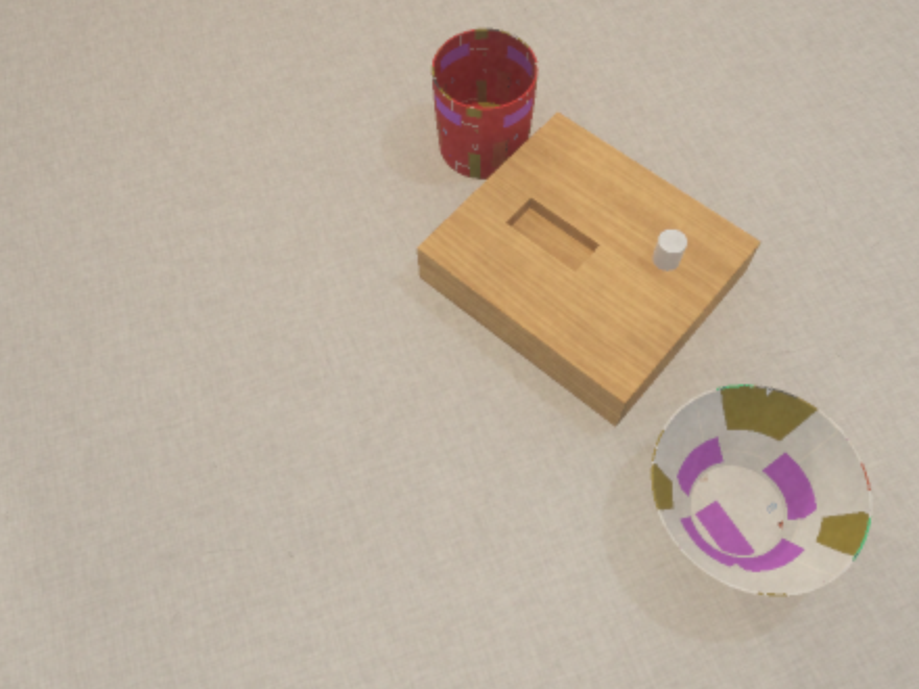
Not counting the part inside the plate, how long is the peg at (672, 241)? Approx. 2 centimetres
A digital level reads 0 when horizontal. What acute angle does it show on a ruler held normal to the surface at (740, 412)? Approx. 31 deg
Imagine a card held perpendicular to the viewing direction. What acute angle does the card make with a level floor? Approx. 25 deg
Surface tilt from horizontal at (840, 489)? Approx. 60 deg
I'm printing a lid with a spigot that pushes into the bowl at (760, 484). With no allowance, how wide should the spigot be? Approx. 11 centimetres
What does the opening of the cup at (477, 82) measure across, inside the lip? Approx. 7 centimetres
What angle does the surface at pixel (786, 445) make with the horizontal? Approx. 57 deg
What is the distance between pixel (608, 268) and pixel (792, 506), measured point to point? Approx. 17 centimetres
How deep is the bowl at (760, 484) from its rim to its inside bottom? Approx. 5 centimetres
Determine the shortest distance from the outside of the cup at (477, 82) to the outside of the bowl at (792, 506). Approx. 21 centimetres
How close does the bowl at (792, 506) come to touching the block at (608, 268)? Approx. 3 centimetres
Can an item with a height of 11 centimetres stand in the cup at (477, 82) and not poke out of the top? No
